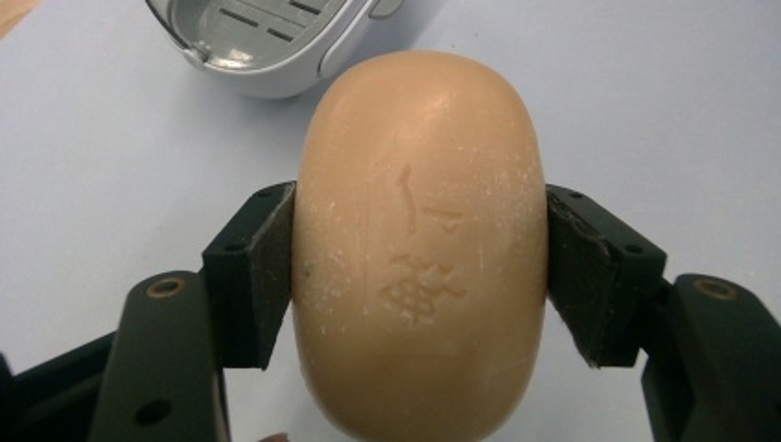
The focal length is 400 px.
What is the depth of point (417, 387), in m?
0.08
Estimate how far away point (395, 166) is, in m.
0.08
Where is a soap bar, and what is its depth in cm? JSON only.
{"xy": [420, 225], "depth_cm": 7.5}
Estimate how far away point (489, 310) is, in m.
0.08
